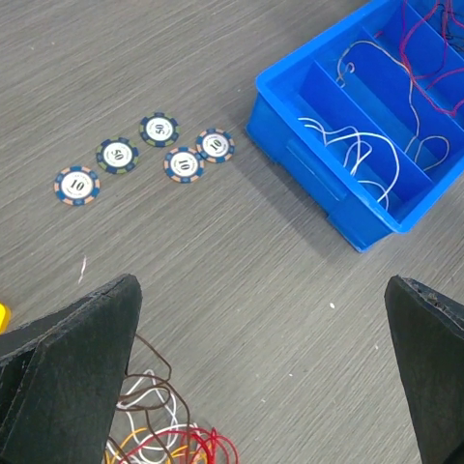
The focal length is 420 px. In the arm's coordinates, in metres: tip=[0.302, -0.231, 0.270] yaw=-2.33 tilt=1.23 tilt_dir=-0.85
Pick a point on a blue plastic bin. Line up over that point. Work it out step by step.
Blue plastic bin: at (299, 81)
Where the gripper would land: (207, 346)
Gap right in the image ≈ 0.083 m
Gap up in the image ≈ 0.279 m
Image right, in the arm's axes = (cos(yaw), sin(yaw)) = (cos(-2.33), sin(-2.33)) = (-0.688, -0.725)
Image up, in the arm's axes = (-sin(yaw), cos(yaw)) = (0.725, -0.688)
Move = gap right × image right + gap up × image up = 0.083 × (-0.688, -0.725) + 0.279 × (0.725, -0.688) = (0.145, -0.252) m
Goal = tip + move = (0.302, -0.231) + (0.145, -0.252) = (0.447, -0.483) m
Distance to move = √(0.145² + (-0.252)²) = 0.291 m
Lined up before the move (within 0.02 m)? 0.291 ≥ 0.02, so no
